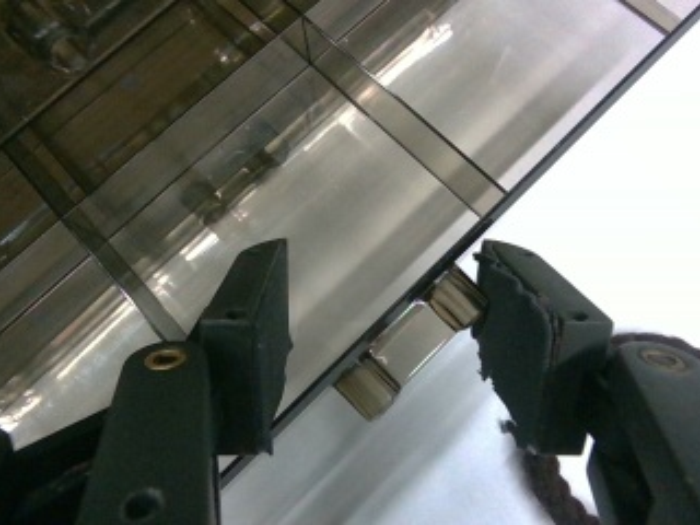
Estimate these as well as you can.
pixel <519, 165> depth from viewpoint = 15.4 cm.
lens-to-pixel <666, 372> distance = 6.6 cm.
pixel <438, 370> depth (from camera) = 14.0 cm.
